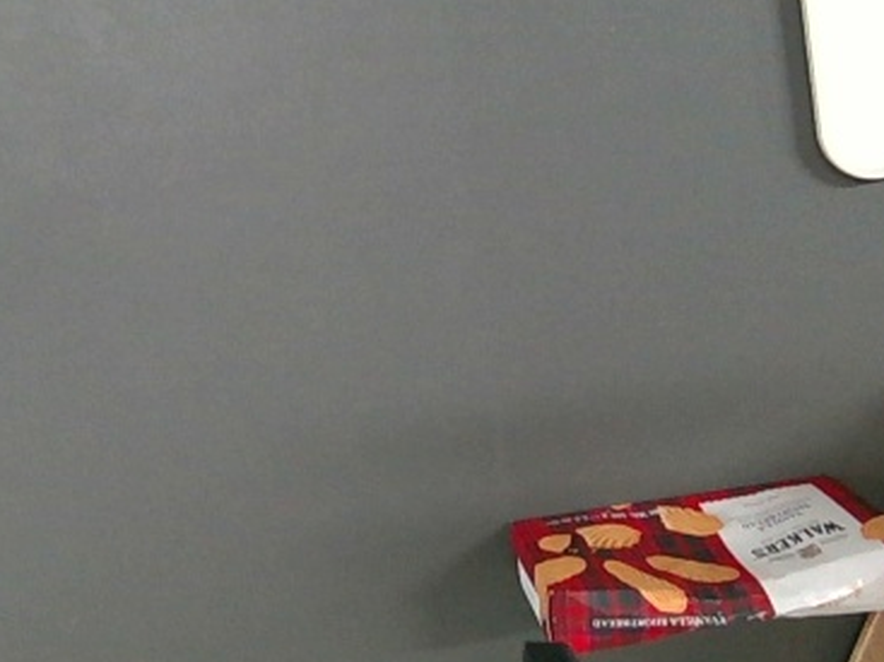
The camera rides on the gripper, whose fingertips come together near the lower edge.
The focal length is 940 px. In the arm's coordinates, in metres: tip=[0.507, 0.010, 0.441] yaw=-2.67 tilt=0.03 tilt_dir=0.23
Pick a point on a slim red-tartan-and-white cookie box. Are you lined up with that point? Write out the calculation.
Slim red-tartan-and-white cookie box: pixel (632, 571)
Where the gripper would land: (306, 327)
Gap right in the picture ≈ 0.188 m
Gap up in the picture ≈ -0.135 m
Picture right, in the arm's axes = (cos(yaw), sin(yaw)) = (cos(-2.67), sin(-2.67)) = (-0.891, -0.454)
Picture up, in the arm's axes = (-sin(yaw), cos(yaw)) = (0.454, -0.891)
Move = gap right * picture right + gap up * picture up = 0.188 * (-0.891, -0.454) + (-0.135) * (0.454, -0.891) = (-0.229, 0.035) m
Target = tip + move = (0.507, 0.010) + (-0.229, 0.035) = (0.278, 0.045) m
Distance to move = sqrt((-0.229)^2 + 0.035^2) = 0.232 m
Lined up (within 0.02 m)? 0.232 >= 0.02, so no
